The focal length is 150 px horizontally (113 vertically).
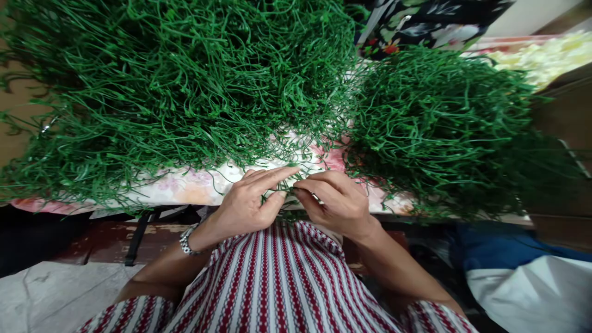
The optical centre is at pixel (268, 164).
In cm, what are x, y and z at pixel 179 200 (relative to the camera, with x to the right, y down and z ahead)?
(-17.5, 9.4, 28.6)

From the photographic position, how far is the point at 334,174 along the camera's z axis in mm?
160

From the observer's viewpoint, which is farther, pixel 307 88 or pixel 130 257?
pixel 130 257

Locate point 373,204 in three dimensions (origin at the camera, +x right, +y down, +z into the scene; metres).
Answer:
(0.189, 0.098, 0.264)

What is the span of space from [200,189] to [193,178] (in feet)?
0.117

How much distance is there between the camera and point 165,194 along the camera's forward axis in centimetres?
29.0

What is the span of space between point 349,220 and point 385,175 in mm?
181

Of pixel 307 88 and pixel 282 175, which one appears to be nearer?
pixel 282 175

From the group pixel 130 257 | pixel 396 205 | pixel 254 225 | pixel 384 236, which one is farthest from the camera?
pixel 130 257

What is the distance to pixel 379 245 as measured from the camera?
0.603 feet

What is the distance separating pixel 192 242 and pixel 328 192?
0.186 metres

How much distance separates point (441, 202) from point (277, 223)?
31.9cm

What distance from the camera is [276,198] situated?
17.1cm

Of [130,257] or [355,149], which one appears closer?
[355,149]

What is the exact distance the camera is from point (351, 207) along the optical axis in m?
0.144

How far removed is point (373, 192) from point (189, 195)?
35.4 cm

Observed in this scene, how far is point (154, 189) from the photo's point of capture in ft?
0.968

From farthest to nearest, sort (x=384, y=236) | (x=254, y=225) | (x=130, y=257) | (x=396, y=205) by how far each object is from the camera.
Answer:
(x=130, y=257) > (x=396, y=205) > (x=384, y=236) > (x=254, y=225)

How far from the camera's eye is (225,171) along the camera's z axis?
30.1cm

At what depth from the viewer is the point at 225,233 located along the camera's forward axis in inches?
6.46

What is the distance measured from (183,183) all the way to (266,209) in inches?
8.79

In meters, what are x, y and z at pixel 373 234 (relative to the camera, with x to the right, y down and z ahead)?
(0.130, 0.116, 0.182)

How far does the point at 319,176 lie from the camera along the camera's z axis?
16.9 cm
